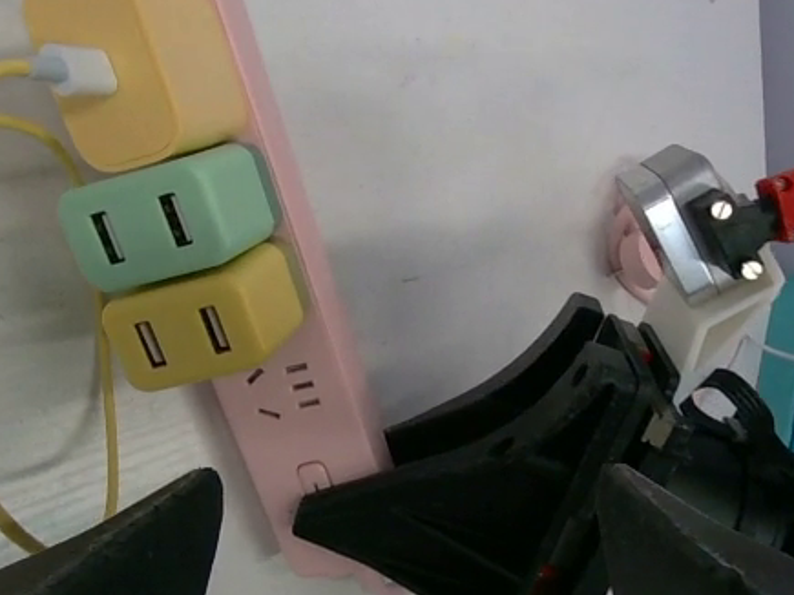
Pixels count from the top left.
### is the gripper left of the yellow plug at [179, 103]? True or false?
False

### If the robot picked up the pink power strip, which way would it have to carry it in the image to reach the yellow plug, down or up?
Up

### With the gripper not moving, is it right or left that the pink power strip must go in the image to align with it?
Right

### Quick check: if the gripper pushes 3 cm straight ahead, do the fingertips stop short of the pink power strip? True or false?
True

